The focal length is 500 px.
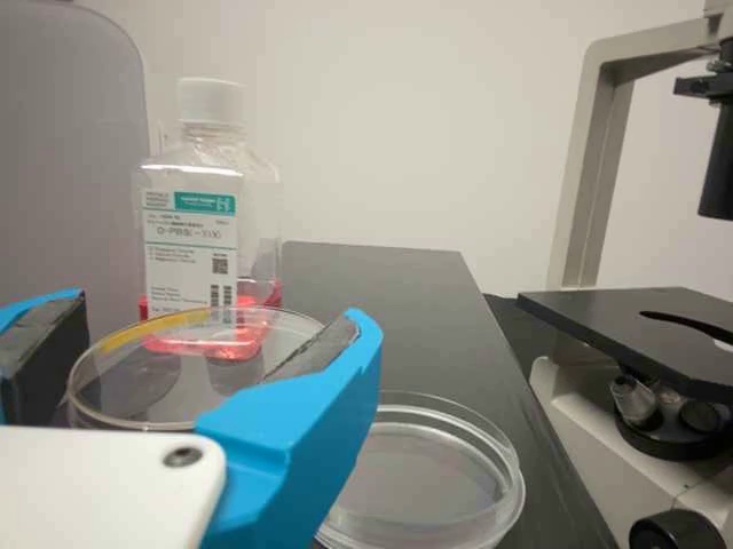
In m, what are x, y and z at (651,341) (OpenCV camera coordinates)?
(0.179, 0.043, 0.318)

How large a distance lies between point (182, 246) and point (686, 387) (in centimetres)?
29.1

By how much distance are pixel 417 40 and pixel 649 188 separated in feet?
1.89

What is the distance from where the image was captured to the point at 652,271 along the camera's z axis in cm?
109.2

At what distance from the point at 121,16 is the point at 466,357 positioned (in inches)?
45.19

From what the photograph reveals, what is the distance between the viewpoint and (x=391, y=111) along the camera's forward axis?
3.572ft

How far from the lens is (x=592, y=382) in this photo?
0.43 m

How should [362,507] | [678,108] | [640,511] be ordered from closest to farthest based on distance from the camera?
[362,507] < [640,511] < [678,108]

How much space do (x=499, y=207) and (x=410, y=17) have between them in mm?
440

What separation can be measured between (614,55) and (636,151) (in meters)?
0.73

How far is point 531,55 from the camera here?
1036 millimetres

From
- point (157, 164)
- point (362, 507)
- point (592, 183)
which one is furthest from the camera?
point (592, 183)

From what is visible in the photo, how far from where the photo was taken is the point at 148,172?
28.6 cm

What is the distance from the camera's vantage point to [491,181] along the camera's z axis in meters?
1.10

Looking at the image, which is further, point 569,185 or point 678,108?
point 678,108

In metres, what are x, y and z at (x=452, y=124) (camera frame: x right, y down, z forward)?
(0.186, -0.324, 1.084)

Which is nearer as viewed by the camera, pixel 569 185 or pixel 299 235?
pixel 569 185

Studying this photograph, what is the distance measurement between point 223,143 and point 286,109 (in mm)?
866

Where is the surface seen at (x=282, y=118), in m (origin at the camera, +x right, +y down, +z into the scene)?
(-0.190, -0.347, 1.117)

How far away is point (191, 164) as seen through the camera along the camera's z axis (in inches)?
11.30

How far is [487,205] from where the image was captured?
111.9cm

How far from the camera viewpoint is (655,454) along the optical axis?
0.34m

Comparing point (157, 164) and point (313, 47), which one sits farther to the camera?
point (313, 47)
